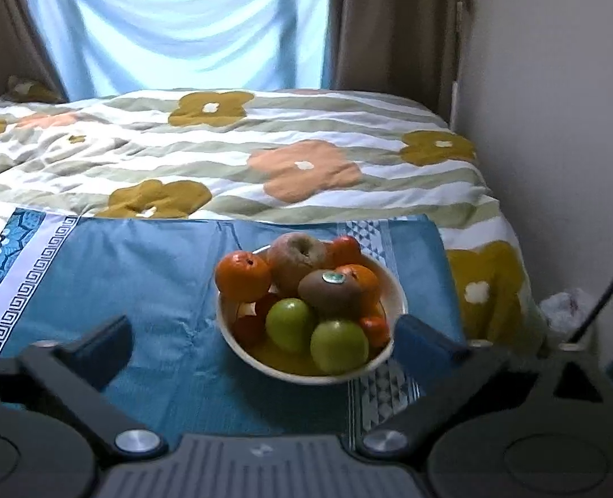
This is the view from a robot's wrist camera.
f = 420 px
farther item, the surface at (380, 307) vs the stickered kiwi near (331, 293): The surface at (380, 307)
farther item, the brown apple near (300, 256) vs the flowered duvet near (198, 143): The flowered duvet
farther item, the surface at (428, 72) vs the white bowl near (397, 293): The surface at (428, 72)
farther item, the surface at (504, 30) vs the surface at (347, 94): The surface at (347, 94)
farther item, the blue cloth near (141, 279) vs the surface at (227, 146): The surface at (227, 146)
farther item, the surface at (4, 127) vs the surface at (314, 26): The surface at (314, 26)
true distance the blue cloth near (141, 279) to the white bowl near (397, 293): 309 millimetres
